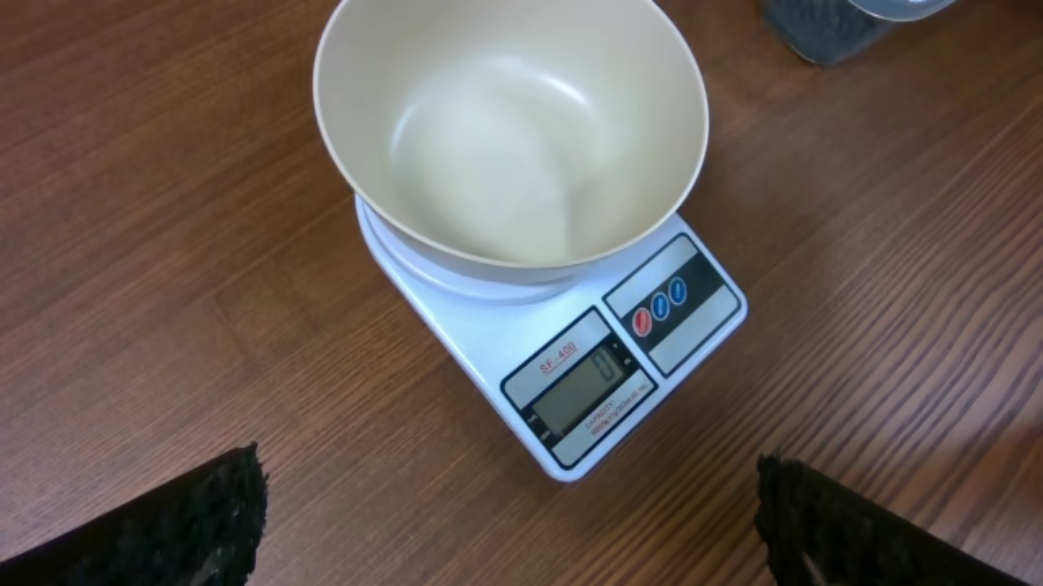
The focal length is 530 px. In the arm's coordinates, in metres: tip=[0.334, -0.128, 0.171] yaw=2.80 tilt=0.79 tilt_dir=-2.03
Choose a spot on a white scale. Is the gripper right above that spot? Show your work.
White scale: pixel (577, 349)
Spot straight below the gripper: (478, 477)
Error right in the image ≈ 0.048 m
Error up in the image ≈ 0.064 m
Image right, in the arm's axes = (cos(yaw), sin(yaw)) = (cos(2.80), sin(2.80)) = (-0.942, 0.335)
Image up, in the arm's axes = (-sin(yaw), cos(yaw)) = (-0.335, -0.942)
Move = error right * image right + error up * image up = 0.048 * (-0.942, 0.335) + 0.064 * (-0.335, -0.942) = (-0.067, -0.044) m
New position = tip + move = (0.334, -0.128) + (-0.067, -0.044) = (0.267, -0.172) m
Length of the move = sqrt((-0.067)^2 + (-0.044)^2) = 0.080 m
Lined up (within 0.02 m)? 0.080 >= 0.02, so no
